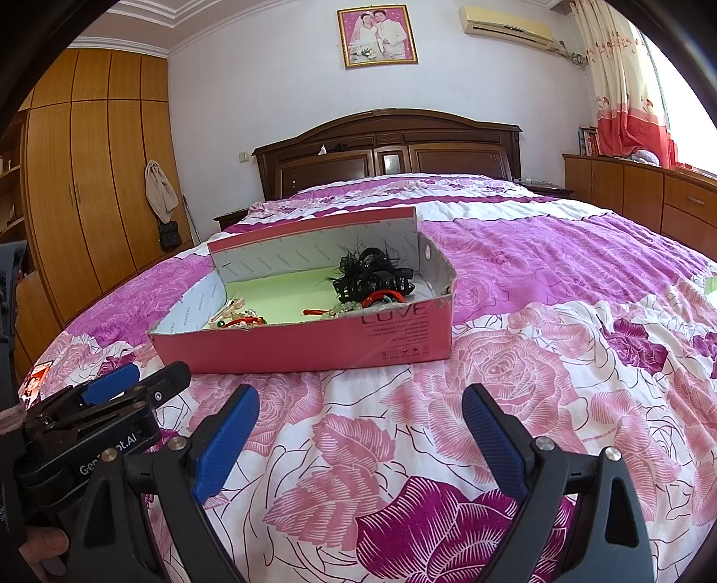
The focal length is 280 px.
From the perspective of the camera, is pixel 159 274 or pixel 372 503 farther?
pixel 159 274

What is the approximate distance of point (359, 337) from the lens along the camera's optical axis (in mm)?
186

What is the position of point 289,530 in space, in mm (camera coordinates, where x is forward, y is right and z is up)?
(95, -32, -102)

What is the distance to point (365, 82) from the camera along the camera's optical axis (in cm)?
150.7

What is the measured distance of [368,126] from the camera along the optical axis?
1.661 meters

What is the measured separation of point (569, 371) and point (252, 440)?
0.218 metres

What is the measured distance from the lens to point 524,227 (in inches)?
18.68

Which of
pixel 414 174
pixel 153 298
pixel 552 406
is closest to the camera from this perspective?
pixel 552 406

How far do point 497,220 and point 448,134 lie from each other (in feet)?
5.044

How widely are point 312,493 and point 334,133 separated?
6.970 feet

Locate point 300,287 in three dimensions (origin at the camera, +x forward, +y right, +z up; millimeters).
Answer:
(336, -73, 30)

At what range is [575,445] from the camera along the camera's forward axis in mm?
101

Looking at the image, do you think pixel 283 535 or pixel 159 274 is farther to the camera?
pixel 159 274

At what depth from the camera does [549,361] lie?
16.1cm

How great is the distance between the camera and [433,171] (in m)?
1.686

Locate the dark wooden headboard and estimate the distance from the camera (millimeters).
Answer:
(390, 148), 1689 millimeters

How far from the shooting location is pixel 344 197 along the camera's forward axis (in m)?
1.335

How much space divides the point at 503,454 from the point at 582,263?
1.244ft
